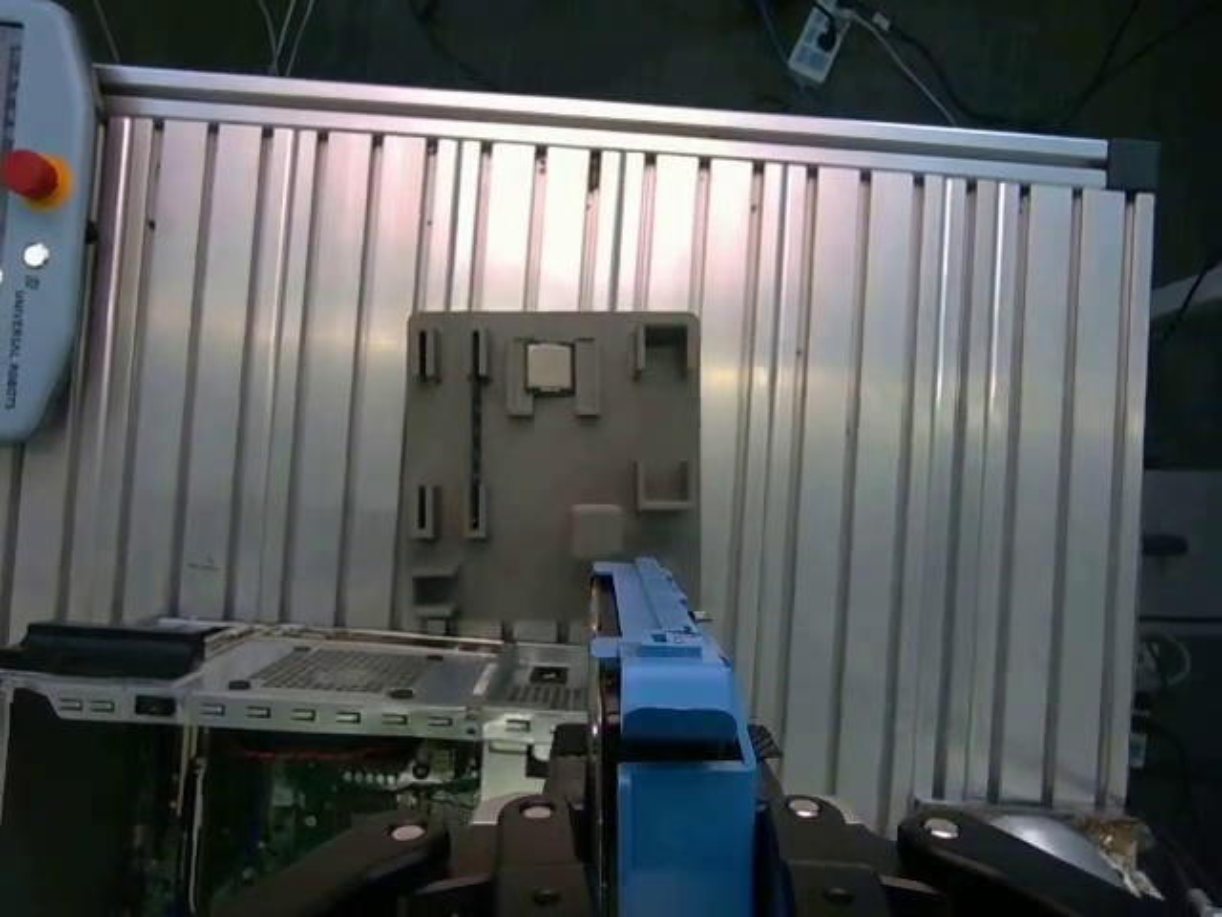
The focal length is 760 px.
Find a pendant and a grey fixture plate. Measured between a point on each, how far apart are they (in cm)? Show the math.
Pendant: at (39, 211), depth ~ 50.0 cm
Grey fixture plate: at (554, 459), depth ~ 53.4 cm
Difference in the image plane ~ 38.1 cm
Depth difference = 53.4 - 50.0 = 3.4 cm
Total distance = sqrt(difference in the image plane**2 + depth difference**2) = sqrt(38.1**2 + 3.4**2) = 38.3 cm
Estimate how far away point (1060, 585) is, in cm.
54.7
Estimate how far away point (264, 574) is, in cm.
53.7
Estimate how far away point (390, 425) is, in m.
0.541
